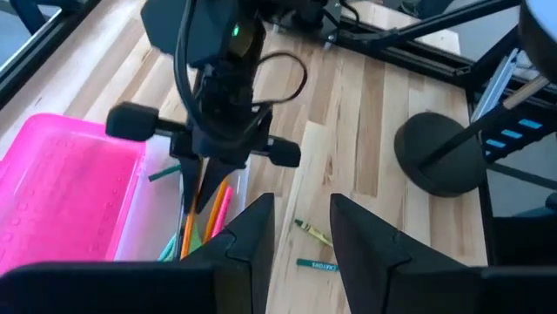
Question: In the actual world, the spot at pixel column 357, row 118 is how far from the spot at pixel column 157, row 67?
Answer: The distance is about 34.8 cm.

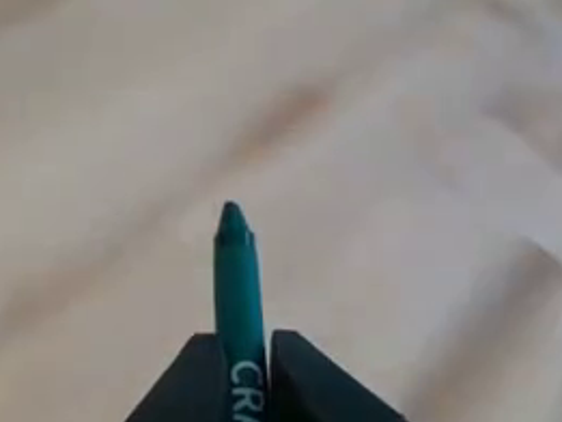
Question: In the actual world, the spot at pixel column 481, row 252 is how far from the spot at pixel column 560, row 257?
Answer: The distance is about 3.3 cm.

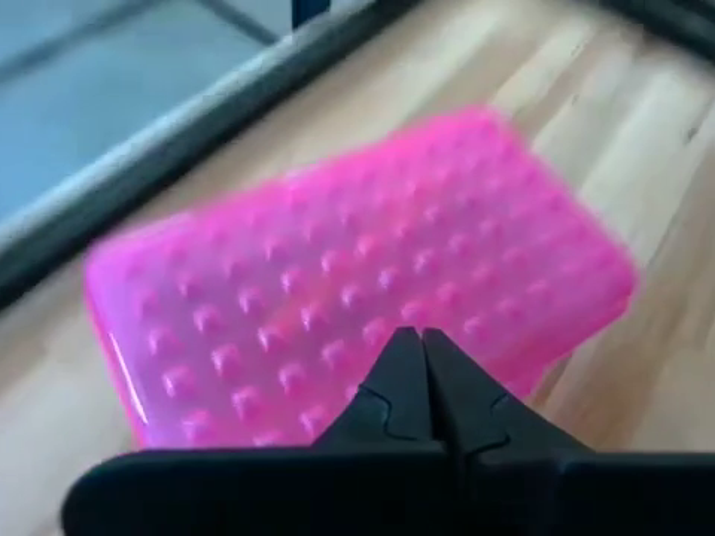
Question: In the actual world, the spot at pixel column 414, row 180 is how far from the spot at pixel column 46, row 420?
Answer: The distance is about 20.3 cm.

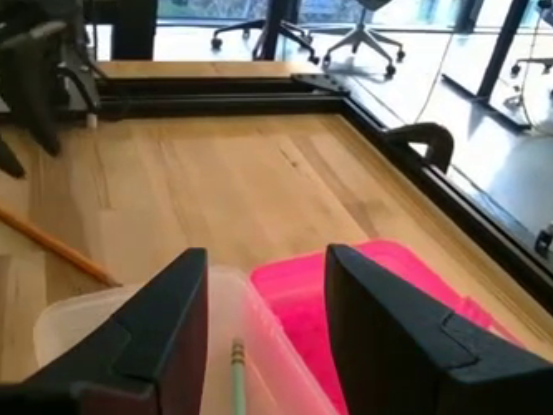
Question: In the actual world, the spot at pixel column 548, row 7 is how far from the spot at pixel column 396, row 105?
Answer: The distance is about 128.8 cm.

